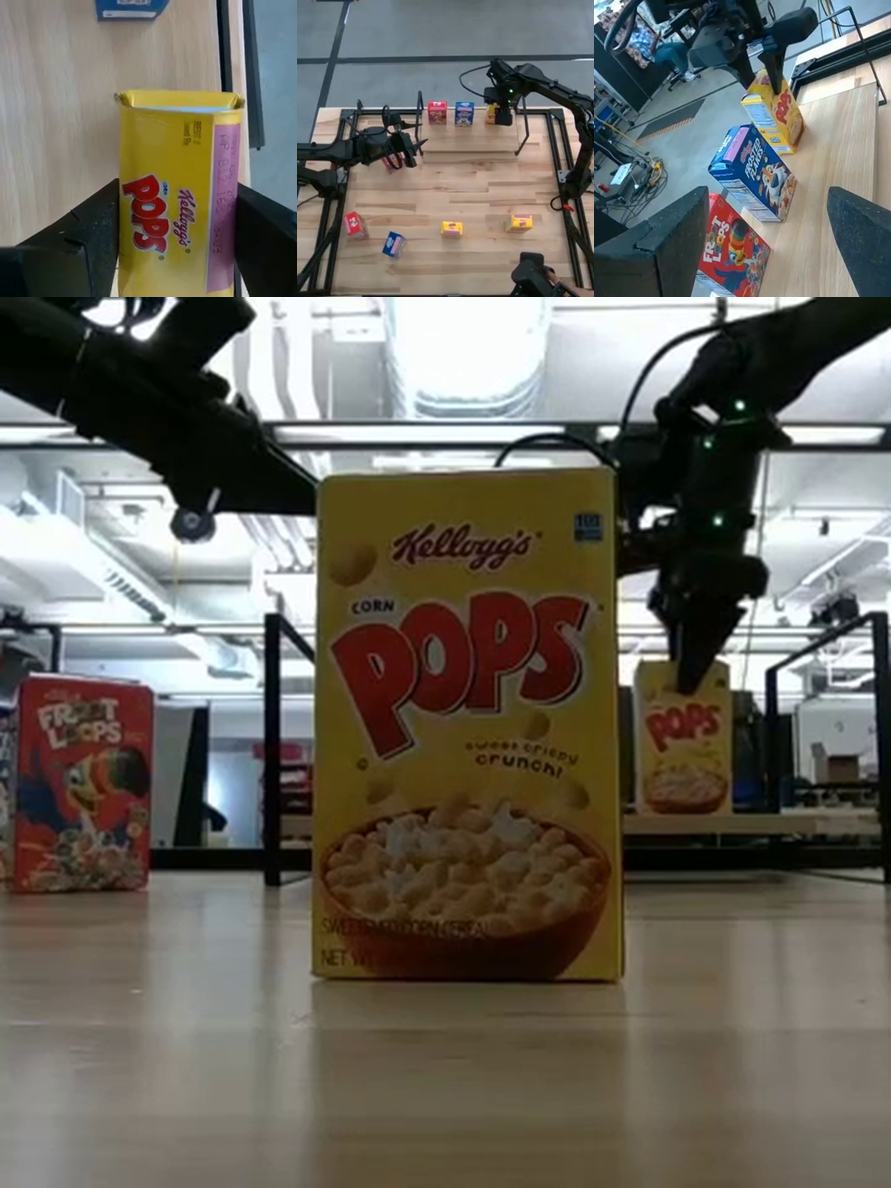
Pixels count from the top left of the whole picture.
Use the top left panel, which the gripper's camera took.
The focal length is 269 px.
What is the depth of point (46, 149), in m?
0.20
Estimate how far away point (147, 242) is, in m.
0.08
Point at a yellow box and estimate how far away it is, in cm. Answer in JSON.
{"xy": [176, 210], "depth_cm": 8.2}
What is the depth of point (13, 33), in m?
0.18
